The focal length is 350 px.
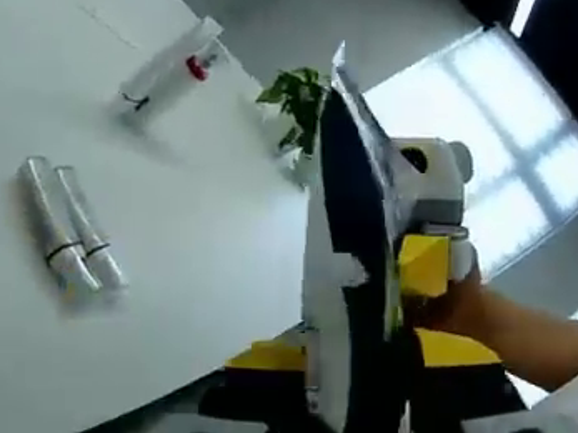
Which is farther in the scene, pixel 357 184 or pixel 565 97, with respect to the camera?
pixel 565 97

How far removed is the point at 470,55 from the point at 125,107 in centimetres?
287.5

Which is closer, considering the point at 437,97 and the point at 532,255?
the point at 532,255

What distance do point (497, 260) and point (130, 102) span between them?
102.16 inches

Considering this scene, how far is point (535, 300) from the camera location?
213.3 cm

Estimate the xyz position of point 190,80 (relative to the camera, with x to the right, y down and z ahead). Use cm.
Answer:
(-14.3, -18.0, 44.9)

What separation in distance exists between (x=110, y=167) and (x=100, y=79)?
0.518 feet

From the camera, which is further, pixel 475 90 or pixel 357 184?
pixel 475 90

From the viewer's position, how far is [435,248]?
0.135 meters

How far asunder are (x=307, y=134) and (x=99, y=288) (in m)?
1.006

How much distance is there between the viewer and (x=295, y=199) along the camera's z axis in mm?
1153

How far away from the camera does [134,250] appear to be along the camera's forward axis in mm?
355

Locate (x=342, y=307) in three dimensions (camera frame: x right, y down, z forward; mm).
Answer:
(12, 22, 83)

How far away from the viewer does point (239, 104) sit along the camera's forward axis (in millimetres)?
1154

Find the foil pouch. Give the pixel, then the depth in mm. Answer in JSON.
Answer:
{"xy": [345, 257], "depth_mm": 81}

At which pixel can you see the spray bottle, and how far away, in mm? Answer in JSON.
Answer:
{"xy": [167, 74], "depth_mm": 422}

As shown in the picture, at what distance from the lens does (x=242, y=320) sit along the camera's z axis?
0.472m

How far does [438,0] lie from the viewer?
2506 millimetres

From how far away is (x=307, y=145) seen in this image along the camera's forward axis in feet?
3.949
